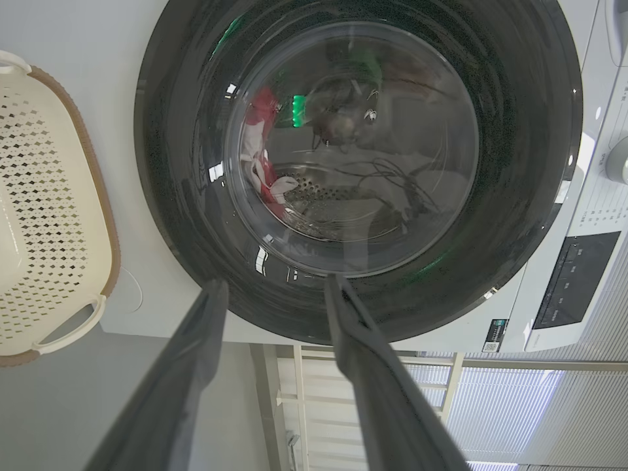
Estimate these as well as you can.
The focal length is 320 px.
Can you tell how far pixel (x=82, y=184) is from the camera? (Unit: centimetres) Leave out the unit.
37.4
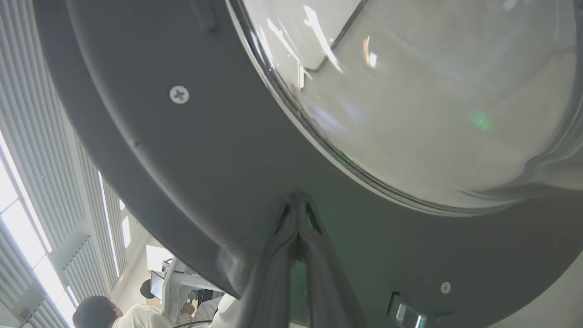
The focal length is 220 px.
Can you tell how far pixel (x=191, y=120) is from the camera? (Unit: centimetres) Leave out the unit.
10.5
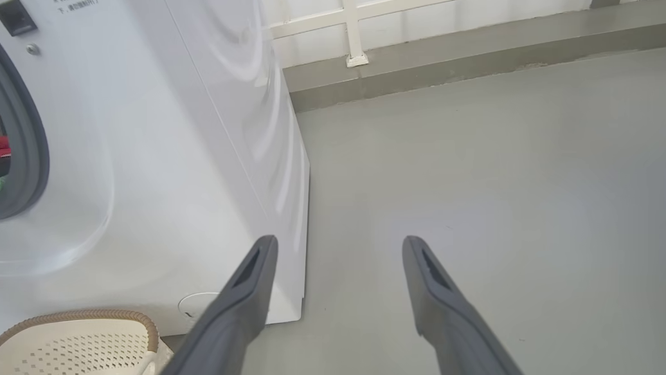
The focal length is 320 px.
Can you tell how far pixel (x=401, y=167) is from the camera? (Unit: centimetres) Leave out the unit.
68.4
